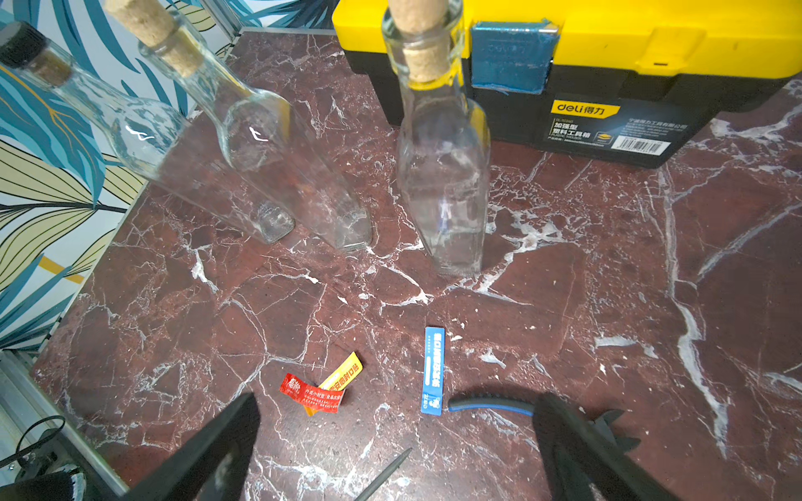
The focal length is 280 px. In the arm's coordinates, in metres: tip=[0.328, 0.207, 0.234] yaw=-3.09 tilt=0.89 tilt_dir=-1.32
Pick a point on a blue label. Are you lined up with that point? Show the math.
Blue label: pixel (435, 332)
Going straight down, the gripper lands at: (444, 386)
Offset right in the image ≈ -0.006 m
Offset up in the image ≈ 0.050 m
Image right, in the arm's axes = (cos(yaw), sin(yaw)) = (cos(-3.09), sin(-3.09)) = (-0.999, -0.052)
Image up, in the arm's axes = (-sin(yaw), cos(yaw)) = (0.052, -0.999)
Move = offset right × image right + offset up × image up = -0.006 × (-0.999, -0.052) + 0.050 × (0.052, -0.999) = (0.009, -0.050) m
New position = tip + move = (0.328, 0.207) + (0.009, -0.050) = (0.337, 0.157) m
Distance to move = √(0.009² + (-0.050)²) = 0.051 m
Lined up (within 0.02 m)? 0.051 ≥ 0.02, so no
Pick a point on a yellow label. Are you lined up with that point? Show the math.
Yellow label: pixel (577, 108)
Going straight down, the gripper lands at: (444, 386)
Offset right in the image ≈ 0.147 m
Offset up in the image ≈ 0.233 m
Image right, in the arm's axes = (cos(yaw), sin(yaw)) = (cos(-3.09), sin(-3.09)) = (-0.999, -0.052)
Image up, in the arm's axes = (-sin(yaw), cos(yaw)) = (0.052, -0.999)
Move = offset right × image right + offset up × image up = 0.147 × (-0.999, -0.052) + 0.233 × (0.052, -0.999) = (-0.135, -0.240) m
New position = tip + move = (0.328, 0.207) + (-0.135, -0.240) = (0.193, -0.033) m
Distance to move = √((-0.135)² + (-0.240)²) = 0.275 m
Lined up (within 0.02 m)? 0.275 ≥ 0.02, so no
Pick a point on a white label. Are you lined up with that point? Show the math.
White label: pixel (639, 145)
Going straight down, the gripper lands at: (444, 386)
Offset right in the image ≈ 0.208 m
Offset up in the image ≈ 0.209 m
Image right, in the arm's axes = (cos(yaw), sin(yaw)) = (cos(-3.09), sin(-3.09)) = (-0.999, -0.052)
Image up, in the arm's axes = (-sin(yaw), cos(yaw)) = (0.052, -0.999)
Move = offset right × image right + offset up × image up = 0.208 × (-0.999, -0.052) + 0.209 × (0.052, -0.999) = (-0.197, -0.220) m
New position = tip + move = (0.328, 0.207) + (-0.197, -0.220) = (0.131, -0.013) m
Distance to move = √((-0.197)² + (-0.220)²) = 0.295 m
Lined up (within 0.02 m)? 0.295 ≥ 0.02, so no
